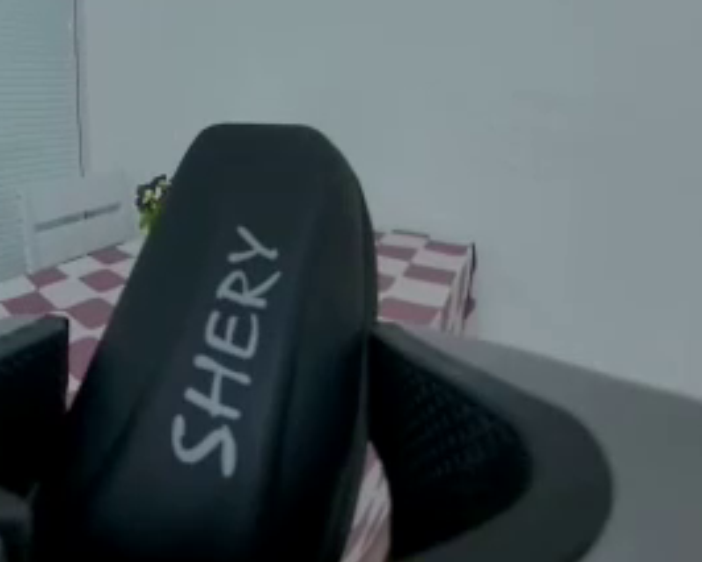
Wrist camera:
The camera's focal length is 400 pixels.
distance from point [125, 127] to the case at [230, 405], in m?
1.265 m
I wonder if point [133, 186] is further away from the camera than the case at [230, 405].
Yep
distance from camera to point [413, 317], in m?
0.608 m
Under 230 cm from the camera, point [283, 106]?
Yep
